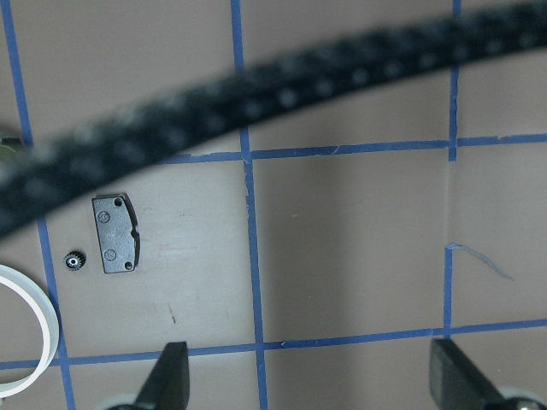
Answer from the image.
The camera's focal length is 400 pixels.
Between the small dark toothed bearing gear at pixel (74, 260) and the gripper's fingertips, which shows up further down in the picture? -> the gripper's fingertips
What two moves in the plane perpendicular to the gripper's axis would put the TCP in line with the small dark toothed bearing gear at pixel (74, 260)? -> 247 mm to the left, 38 mm down
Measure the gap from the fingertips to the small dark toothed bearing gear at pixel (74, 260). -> around 386 mm
